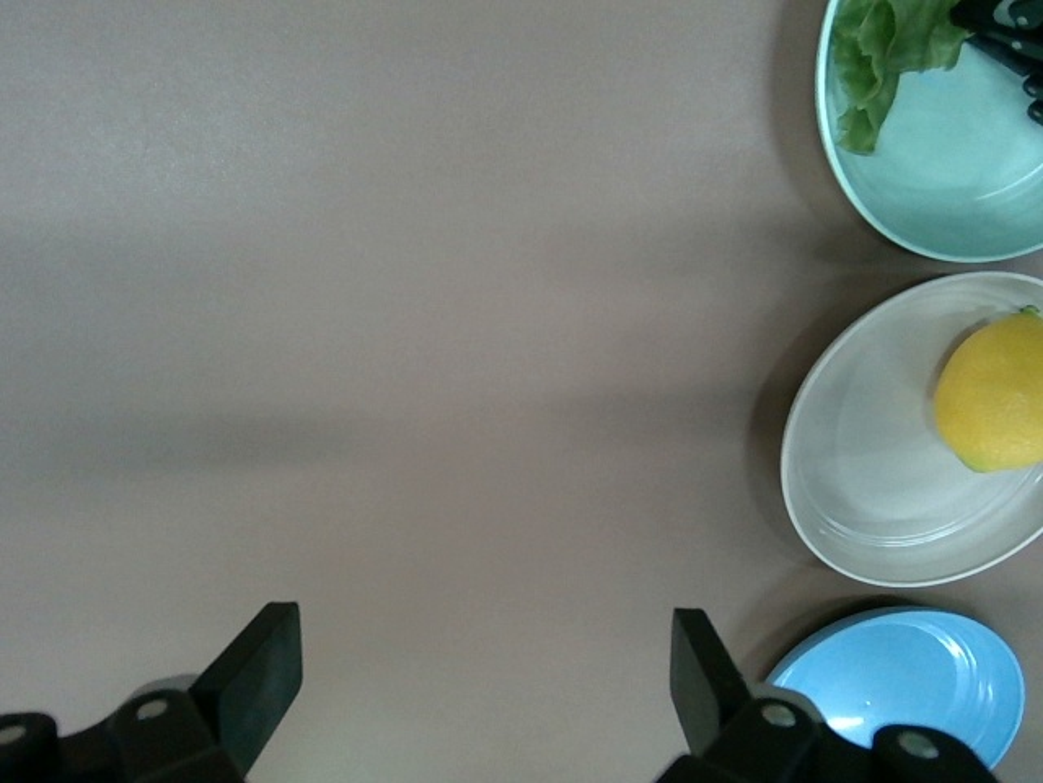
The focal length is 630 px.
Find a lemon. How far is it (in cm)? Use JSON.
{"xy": [990, 384], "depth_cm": 32.4}
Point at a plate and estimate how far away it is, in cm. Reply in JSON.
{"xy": [885, 504], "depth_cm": 39.9}
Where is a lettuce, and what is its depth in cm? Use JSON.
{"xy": [885, 39], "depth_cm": 29.7}
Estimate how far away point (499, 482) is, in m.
0.38
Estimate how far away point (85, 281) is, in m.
0.32
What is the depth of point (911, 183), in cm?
33.3
